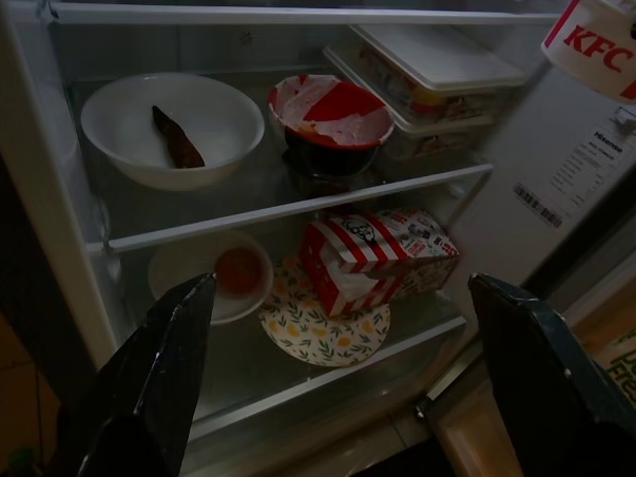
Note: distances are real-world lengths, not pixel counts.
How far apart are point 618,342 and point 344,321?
0.307 meters

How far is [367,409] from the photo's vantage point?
715 millimetres

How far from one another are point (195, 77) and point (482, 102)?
0.305 meters

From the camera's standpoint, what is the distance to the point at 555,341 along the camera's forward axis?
0.076 metres

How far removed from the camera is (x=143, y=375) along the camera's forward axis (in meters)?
0.069

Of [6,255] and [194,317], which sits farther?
[6,255]

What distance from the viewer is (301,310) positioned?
0.583 m

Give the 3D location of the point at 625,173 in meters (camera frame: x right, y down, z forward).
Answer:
(0.295, -0.062, 0.411)

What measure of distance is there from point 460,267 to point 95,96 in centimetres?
49.6

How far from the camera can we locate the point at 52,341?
19.2cm

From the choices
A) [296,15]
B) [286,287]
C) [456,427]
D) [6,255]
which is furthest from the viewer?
[456,427]

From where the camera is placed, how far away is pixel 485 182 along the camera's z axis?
0.545 meters

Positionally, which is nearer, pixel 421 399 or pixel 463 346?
pixel 463 346

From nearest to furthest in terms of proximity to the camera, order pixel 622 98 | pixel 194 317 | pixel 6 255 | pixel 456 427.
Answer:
pixel 194 317 < pixel 6 255 < pixel 622 98 < pixel 456 427

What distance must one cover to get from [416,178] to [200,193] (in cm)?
23.5

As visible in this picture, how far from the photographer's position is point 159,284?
1.715 ft

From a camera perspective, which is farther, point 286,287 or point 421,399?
point 421,399

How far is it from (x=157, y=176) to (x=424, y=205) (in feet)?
1.359

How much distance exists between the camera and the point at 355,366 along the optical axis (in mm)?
548

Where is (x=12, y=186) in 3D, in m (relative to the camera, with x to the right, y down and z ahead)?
(-0.097, -0.017, 0.137)

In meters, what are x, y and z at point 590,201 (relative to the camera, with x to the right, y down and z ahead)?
(0.282, -0.039, 0.444)

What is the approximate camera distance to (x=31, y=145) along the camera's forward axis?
0.436 feet

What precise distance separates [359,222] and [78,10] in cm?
41.3
